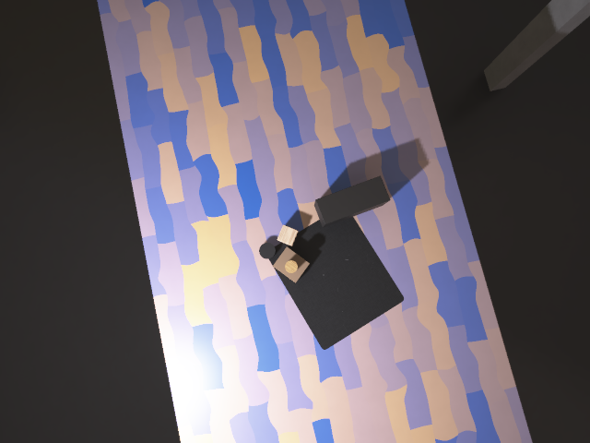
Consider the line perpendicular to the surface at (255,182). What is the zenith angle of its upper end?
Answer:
0°
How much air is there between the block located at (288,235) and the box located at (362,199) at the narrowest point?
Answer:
2.5 inches
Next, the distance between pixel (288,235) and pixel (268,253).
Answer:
2.7 inches
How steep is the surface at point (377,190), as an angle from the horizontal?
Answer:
0°
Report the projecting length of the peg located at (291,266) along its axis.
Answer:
1.6 inches
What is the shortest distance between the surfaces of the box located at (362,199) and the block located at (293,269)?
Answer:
3.8 inches
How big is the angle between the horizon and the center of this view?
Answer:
84°
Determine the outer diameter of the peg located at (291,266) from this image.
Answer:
1.2 inches
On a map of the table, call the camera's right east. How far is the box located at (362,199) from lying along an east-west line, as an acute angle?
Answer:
20°
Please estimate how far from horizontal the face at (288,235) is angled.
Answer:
0°
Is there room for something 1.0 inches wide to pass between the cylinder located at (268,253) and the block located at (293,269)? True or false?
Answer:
false
